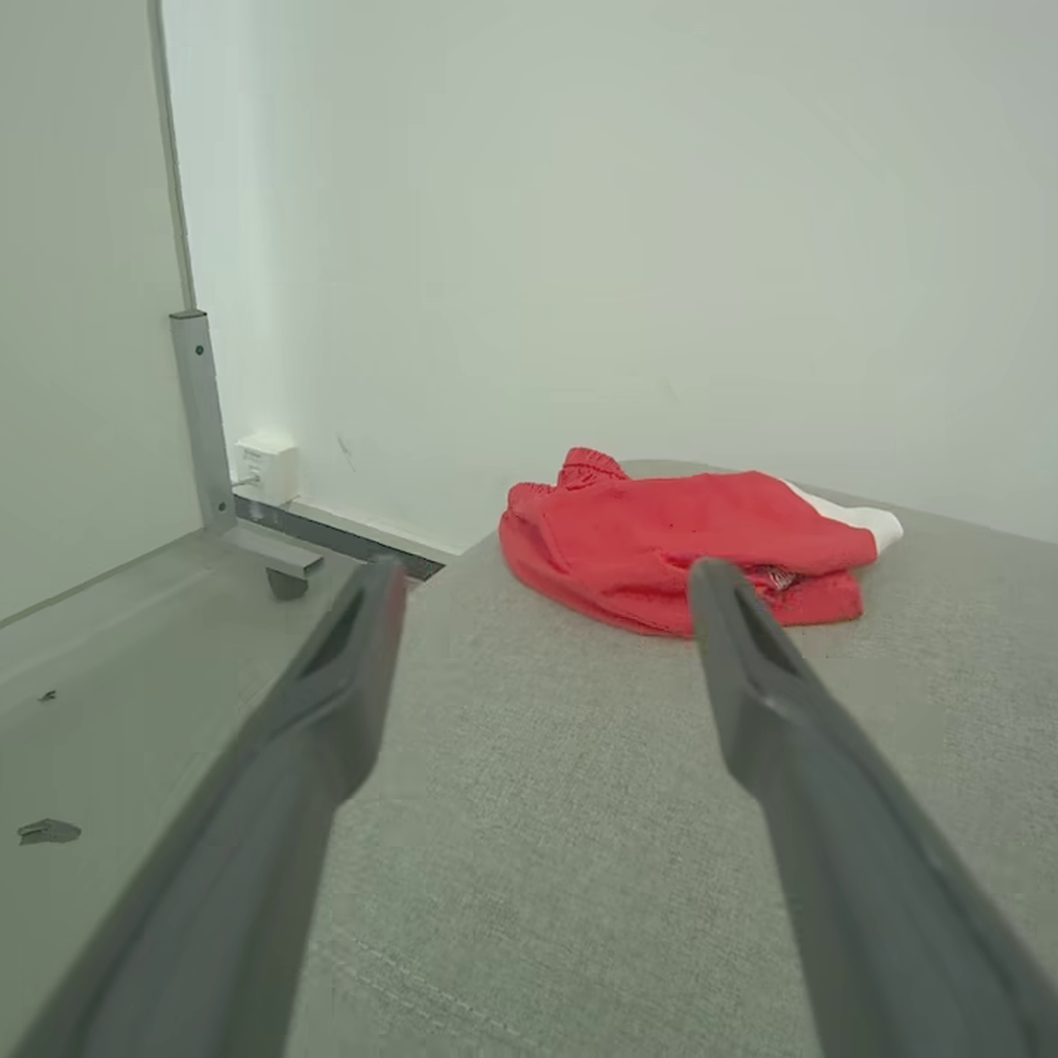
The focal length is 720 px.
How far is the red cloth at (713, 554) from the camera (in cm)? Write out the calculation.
Real size ~ 20.9 cm
Edges: (500, 524), (851, 574)
Apparent size = sqrt((851 - 500)**2 + (574 - 524)**2) = 355 px
Depth = focal length * real size / apparent size = 720 * 20.9 / 355 = 42.4 cm
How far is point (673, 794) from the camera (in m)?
0.288
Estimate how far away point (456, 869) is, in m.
0.266
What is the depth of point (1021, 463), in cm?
64.5
